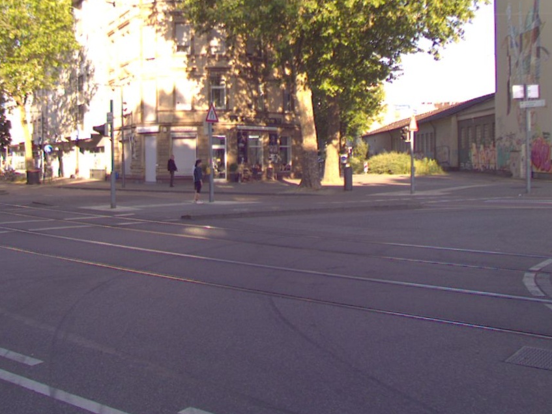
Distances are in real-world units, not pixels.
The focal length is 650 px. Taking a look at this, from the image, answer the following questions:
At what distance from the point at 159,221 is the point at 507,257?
9387 mm

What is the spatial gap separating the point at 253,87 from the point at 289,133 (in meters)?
4.98

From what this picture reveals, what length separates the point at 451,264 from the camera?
9.69 meters

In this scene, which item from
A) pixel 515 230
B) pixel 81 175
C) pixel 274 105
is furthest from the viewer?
pixel 81 175

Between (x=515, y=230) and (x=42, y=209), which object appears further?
(x=42, y=209)

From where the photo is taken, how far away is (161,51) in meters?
40.9

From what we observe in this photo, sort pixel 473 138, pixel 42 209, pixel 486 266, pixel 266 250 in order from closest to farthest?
pixel 486 266 < pixel 266 250 < pixel 42 209 < pixel 473 138

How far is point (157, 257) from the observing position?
34.8 feet

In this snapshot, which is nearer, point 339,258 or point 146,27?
point 339,258

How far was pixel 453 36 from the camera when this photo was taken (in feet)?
120

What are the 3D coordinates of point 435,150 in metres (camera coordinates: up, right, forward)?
(5.01, 14.06, 59.06)

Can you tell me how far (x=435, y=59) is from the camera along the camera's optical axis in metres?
36.5

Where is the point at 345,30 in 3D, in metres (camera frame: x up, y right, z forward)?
(7.48, 2.99, 28.17)

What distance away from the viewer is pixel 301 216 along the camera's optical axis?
17.5 meters

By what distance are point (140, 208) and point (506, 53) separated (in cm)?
2878

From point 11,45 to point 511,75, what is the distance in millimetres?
33692

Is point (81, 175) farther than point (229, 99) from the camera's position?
Yes

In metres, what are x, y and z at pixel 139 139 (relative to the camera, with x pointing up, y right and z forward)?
(4.29, -9.02, 41.92)

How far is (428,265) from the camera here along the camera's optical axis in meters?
9.65

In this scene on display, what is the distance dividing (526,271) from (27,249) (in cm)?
829

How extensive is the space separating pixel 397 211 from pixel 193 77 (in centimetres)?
2563

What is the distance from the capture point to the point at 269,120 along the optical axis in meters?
44.4

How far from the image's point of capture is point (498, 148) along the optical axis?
43.3 m
